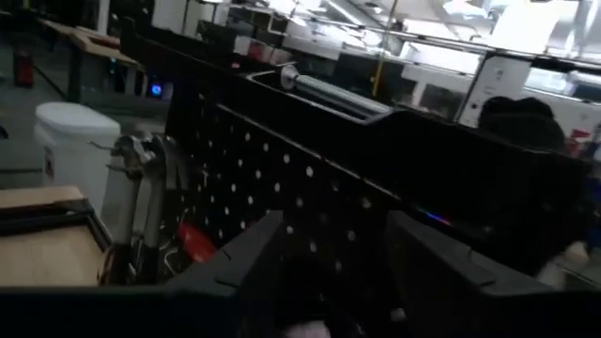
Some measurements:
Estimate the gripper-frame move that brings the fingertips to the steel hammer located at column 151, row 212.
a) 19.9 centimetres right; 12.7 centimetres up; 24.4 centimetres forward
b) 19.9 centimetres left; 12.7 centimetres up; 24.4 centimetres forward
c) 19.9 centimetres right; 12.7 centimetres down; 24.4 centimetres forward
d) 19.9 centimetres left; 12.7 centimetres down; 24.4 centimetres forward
d) 19.9 centimetres left; 12.7 centimetres down; 24.4 centimetres forward
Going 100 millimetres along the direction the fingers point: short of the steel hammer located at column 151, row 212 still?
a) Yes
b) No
a) Yes
